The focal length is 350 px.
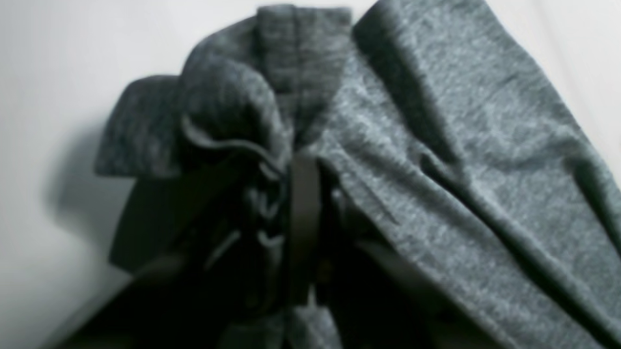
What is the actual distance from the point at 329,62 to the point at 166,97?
0.056 m

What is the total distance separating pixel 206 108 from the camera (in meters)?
0.109

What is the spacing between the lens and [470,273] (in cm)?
19.2

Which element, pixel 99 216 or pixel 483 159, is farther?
pixel 483 159

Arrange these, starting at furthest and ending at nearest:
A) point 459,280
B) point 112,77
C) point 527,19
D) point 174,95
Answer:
point 527,19
point 459,280
point 112,77
point 174,95

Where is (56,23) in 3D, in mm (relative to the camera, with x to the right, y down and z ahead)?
(-109, -65, 148)

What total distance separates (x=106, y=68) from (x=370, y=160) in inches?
5.05

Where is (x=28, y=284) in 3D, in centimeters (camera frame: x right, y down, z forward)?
(-10.2, 4.0, 11.6)

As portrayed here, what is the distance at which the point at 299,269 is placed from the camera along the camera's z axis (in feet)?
0.314

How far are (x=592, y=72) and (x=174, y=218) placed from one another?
0.329 metres

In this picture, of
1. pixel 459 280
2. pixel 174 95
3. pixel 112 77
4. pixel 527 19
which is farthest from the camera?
pixel 527 19

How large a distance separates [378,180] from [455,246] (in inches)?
2.22

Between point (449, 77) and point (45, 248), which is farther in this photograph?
point (449, 77)

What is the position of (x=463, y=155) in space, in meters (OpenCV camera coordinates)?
(0.084, -0.010, 0.205)

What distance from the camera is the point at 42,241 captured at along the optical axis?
12.2 cm

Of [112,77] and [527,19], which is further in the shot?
[527,19]

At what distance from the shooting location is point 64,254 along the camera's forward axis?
0.124 m

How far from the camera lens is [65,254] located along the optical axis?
124mm

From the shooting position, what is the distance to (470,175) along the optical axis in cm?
20.4

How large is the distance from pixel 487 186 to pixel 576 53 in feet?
0.545

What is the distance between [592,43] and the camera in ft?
1.014

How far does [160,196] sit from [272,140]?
2.56 inches

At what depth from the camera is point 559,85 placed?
0.897 ft
